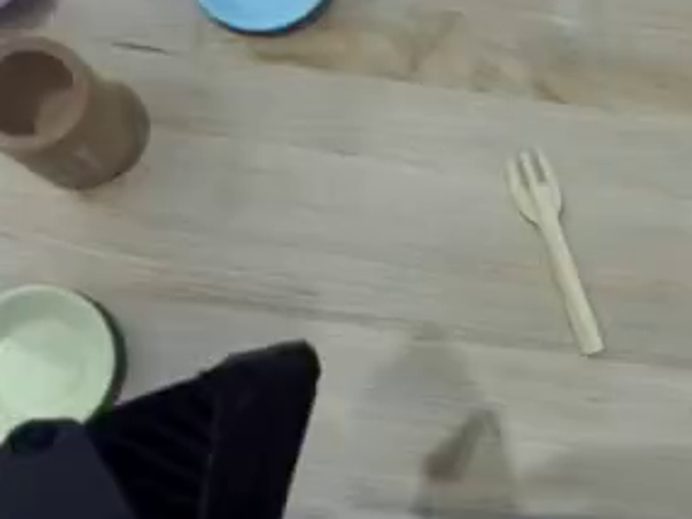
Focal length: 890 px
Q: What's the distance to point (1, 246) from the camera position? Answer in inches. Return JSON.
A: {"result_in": 19.7}
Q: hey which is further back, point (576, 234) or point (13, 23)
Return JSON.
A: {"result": "point (13, 23)"}
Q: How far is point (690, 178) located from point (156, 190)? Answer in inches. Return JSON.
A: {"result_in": 11.1}
